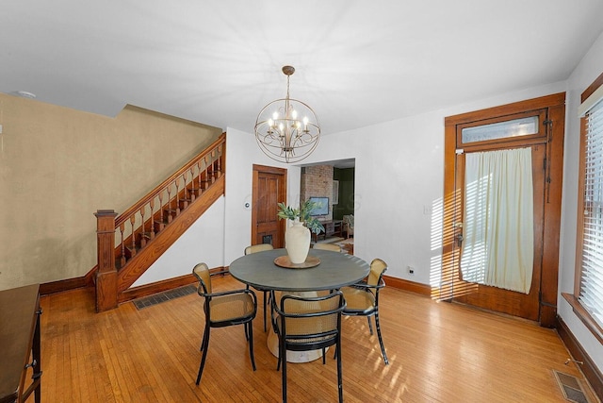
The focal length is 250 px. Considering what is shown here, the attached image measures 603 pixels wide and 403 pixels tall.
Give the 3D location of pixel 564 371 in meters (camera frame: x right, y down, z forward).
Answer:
(2.14, 1.38, 2.00)

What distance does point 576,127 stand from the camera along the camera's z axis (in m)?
2.39

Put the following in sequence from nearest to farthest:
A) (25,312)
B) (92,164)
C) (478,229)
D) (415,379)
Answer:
(25,312) < (415,379) < (478,229) < (92,164)

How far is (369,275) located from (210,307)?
4.57 ft

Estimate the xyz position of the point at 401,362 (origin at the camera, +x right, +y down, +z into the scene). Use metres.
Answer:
(0.86, 1.38, 2.10)

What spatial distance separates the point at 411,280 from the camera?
3.72m

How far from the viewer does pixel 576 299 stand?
7.07ft

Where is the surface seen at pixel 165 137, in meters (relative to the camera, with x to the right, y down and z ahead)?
(-2.52, -1.19, 4.55)

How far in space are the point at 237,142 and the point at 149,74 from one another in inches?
83.8

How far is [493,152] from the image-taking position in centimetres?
305

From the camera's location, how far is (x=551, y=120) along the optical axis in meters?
2.68

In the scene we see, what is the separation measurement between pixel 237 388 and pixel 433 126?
3.83m

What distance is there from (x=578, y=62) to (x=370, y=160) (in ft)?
8.04

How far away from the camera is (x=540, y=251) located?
109 inches

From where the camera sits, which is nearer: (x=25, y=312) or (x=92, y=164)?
(x=25, y=312)

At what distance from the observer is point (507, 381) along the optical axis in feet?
6.23

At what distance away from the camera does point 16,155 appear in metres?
3.24

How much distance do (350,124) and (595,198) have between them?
2.98m

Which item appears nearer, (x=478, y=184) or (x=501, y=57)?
(x=501, y=57)

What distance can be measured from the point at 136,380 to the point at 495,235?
12.9 feet

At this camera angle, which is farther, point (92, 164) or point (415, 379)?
point (92, 164)

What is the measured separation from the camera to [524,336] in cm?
252

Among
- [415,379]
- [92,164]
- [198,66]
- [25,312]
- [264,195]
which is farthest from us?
[264,195]
